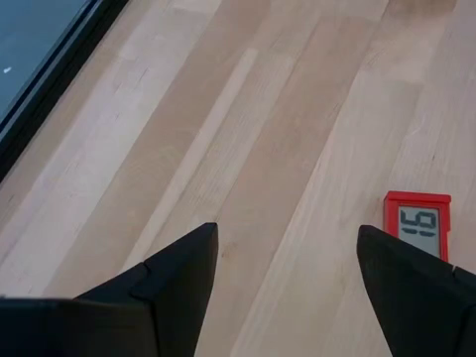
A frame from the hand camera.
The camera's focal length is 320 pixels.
Lateral offset, tool tip to the red clock located at (416,211), in millimeters? Positive means right.
Answer:
83
The red clock located at (416,211) — how far ahead of the fingertips along the approach axis, in millimeters?
Answer:
74
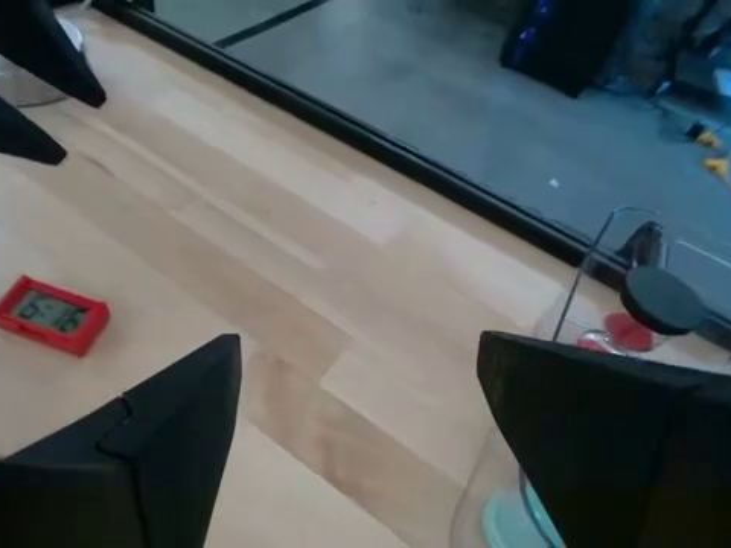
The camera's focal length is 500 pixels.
Lateral offset, tool tip to the small red clock located at (41,312), in millimeters? Use signs: + is right.
Answer:
-190
The small red clock located at (41,312) — how far ahead of the fingertips along the approach axis, in millimeters?
Answer:
192
